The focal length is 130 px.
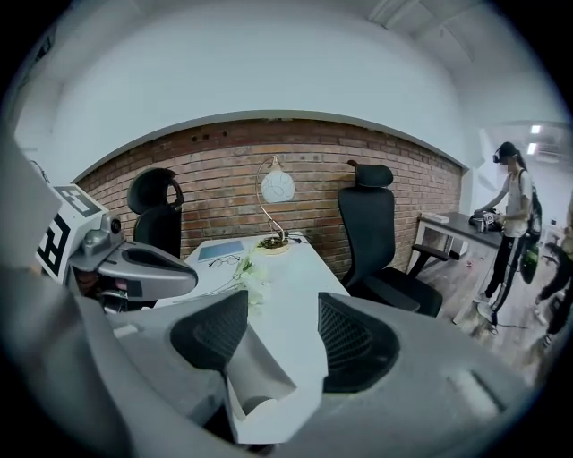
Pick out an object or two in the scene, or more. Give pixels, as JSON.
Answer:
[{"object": "case", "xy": [255, 377]}]

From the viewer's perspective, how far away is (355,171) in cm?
62.6

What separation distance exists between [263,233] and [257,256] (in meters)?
0.510

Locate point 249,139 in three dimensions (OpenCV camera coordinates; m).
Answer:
(-0.189, -0.512, 0.691)

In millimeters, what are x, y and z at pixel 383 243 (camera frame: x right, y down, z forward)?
(622, 98, 720)

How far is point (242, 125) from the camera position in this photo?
26.06 inches

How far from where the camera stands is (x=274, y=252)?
1.886 feet

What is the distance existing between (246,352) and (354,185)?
991mm

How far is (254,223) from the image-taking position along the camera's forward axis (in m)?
0.829

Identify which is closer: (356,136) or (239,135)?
(239,135)

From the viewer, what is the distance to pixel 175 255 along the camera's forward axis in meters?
0.632

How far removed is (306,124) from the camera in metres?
0.697

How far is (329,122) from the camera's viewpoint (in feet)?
2.300

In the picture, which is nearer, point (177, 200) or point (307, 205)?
point (177, 200)

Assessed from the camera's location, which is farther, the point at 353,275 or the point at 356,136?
the point at 356,136

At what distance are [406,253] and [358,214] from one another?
101.6 centimetres

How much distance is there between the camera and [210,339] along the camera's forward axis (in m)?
0.056

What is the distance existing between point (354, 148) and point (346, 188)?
1.188 ft
